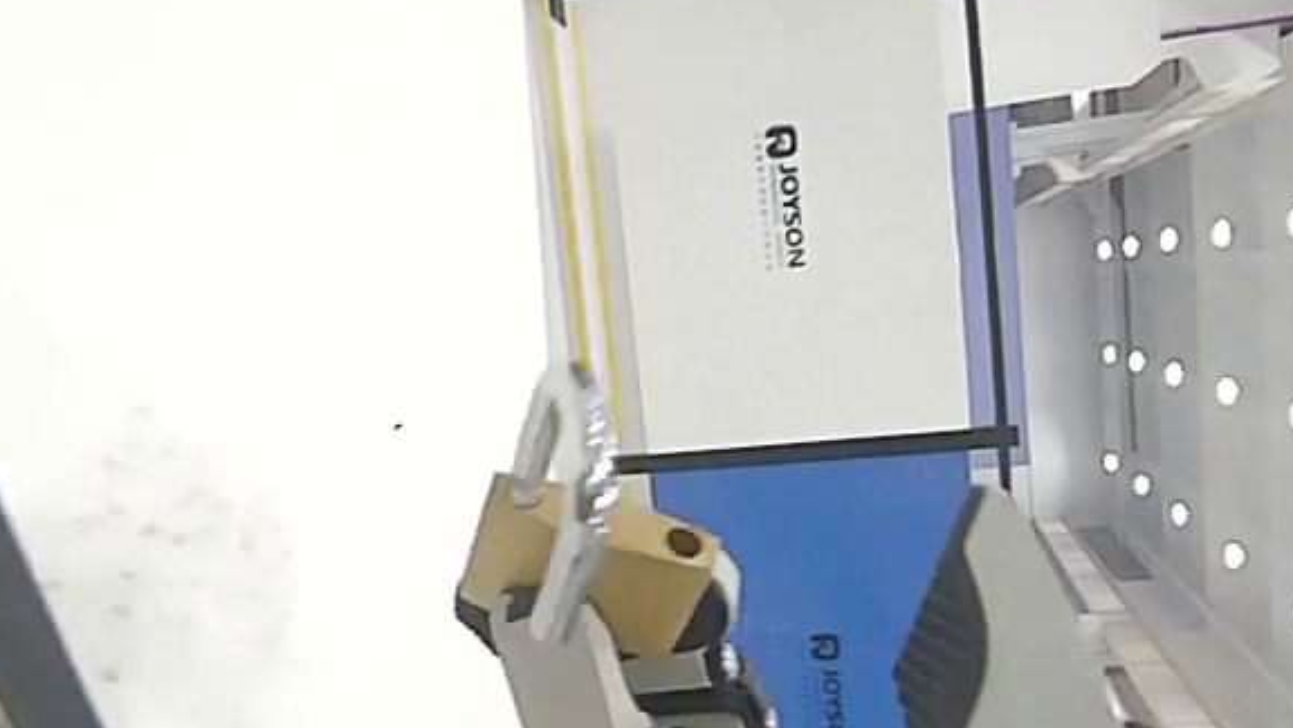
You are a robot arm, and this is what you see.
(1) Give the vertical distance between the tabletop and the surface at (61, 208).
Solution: 0.00 m.
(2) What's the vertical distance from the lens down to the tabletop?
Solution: 0.20 m.
